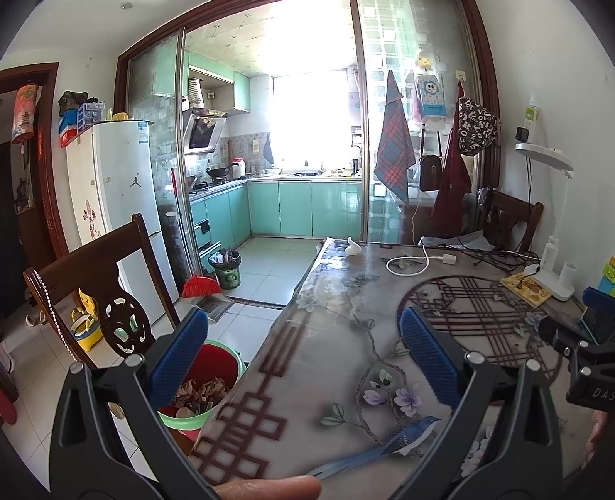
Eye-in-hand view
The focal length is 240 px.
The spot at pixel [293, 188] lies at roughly 9 ft from the camera.
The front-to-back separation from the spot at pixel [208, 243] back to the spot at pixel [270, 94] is 2 ft.
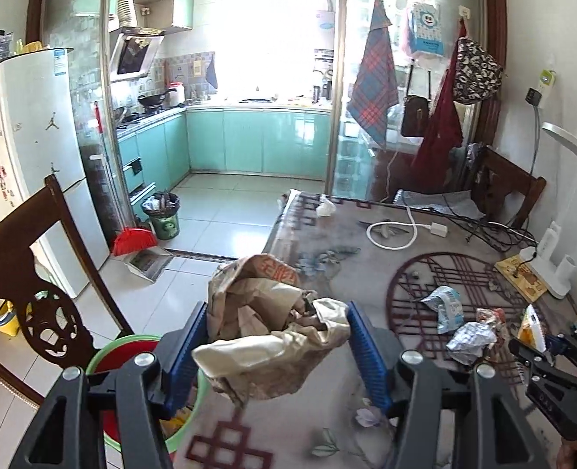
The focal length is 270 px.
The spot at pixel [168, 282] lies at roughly 5 ft from the camera.
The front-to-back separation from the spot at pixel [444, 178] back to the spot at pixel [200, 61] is 5 ft.
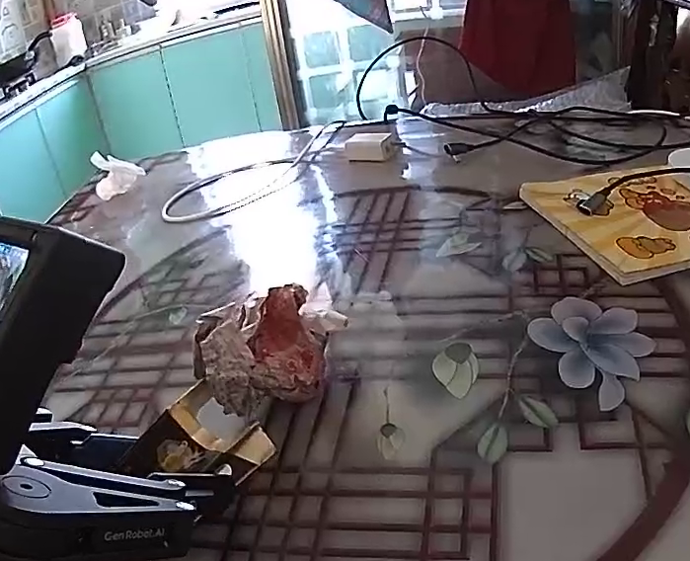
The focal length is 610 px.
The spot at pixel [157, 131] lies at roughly 9 ft from the camera.
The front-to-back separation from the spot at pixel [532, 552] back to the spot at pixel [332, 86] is 3 ft.
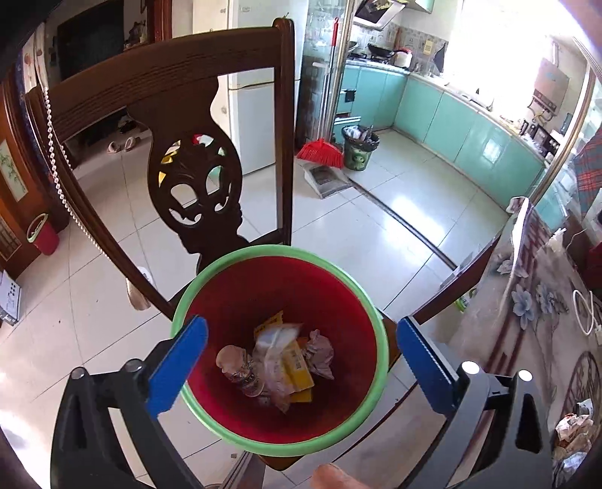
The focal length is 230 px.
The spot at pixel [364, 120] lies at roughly 6 ft from the camera.
